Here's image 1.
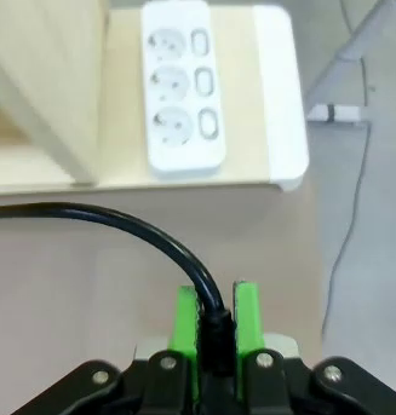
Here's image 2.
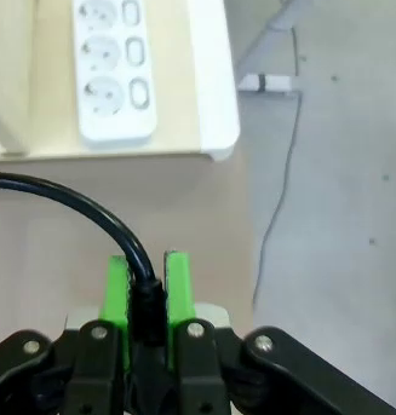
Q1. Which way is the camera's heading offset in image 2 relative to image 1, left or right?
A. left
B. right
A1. B. right

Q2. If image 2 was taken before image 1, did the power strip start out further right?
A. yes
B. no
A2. B. no

